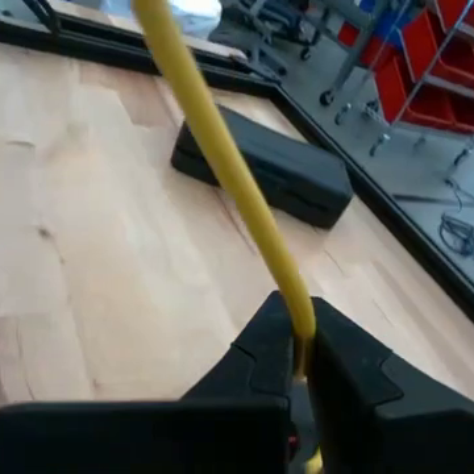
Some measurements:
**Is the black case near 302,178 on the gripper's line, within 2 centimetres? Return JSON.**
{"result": false}

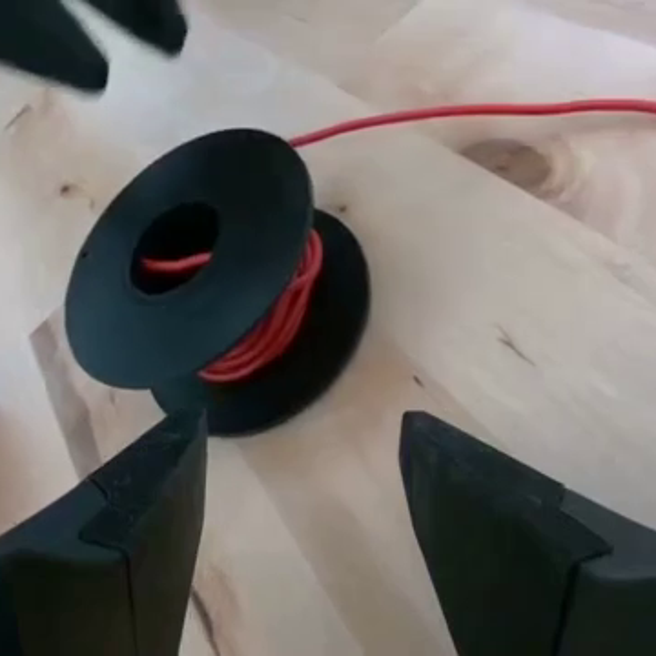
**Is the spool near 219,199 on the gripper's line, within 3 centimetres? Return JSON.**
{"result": false}

